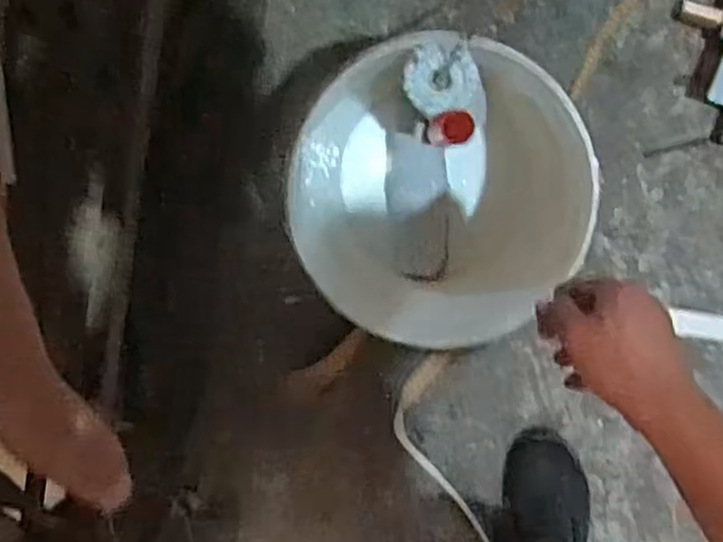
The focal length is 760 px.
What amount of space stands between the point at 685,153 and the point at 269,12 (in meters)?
0.547

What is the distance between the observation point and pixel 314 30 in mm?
944

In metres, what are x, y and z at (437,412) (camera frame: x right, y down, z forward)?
(0.103, 0.190, 1.019)

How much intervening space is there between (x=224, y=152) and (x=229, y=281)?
6.75 inches

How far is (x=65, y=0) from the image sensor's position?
89.6 centimetres

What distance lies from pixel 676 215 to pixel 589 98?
0.185 metres

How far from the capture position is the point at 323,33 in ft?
3.091

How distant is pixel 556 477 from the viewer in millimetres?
992

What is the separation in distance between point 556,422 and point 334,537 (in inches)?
13.93

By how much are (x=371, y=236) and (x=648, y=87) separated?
38.9 cm

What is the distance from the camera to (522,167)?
84.6cm

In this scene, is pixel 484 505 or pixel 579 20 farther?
pixel 484 505

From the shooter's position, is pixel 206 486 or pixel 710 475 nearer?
pixel 710 475

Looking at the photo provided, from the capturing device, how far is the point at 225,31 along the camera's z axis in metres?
0.919

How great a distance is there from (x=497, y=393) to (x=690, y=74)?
475 millimetres

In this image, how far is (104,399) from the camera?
2.521ft

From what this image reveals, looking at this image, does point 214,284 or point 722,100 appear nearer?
point 722,100

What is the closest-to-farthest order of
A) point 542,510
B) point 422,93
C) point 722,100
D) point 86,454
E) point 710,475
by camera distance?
point 86,454
point 710,475
point 422,93
point 722,100
point 542,510

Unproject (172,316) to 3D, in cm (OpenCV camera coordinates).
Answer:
(-24.8, 5.9, 102.2)

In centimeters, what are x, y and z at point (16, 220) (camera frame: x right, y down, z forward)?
(-40.0, -5.9, 91.7)

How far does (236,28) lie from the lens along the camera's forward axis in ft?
3.018

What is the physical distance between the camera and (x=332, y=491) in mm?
1068

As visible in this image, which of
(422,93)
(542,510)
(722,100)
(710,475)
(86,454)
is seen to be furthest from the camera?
(542,510)
